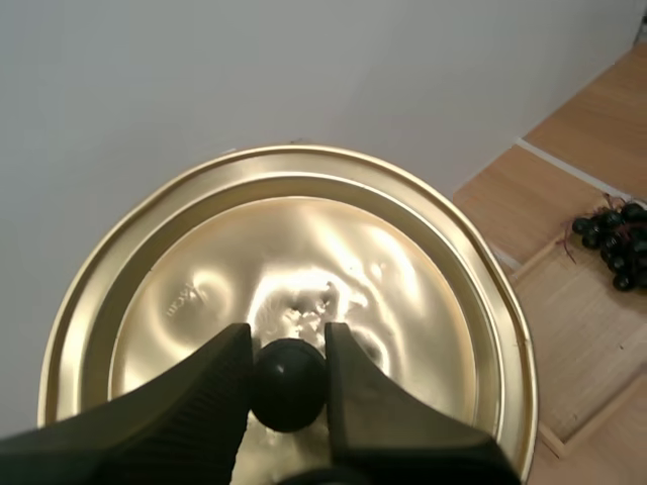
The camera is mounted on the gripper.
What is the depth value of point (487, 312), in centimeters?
I'd estimate 13.6 cm.
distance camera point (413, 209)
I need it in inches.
5.6 in or so.
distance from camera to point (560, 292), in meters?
0.470 m from the camera.
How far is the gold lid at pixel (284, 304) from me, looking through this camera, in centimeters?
The camera is 14.2 cm from the gold lid at pixel (284, 304).
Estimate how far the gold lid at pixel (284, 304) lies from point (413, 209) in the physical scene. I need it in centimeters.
That's roughly 5.8 cm.
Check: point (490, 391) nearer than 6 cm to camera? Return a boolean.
False
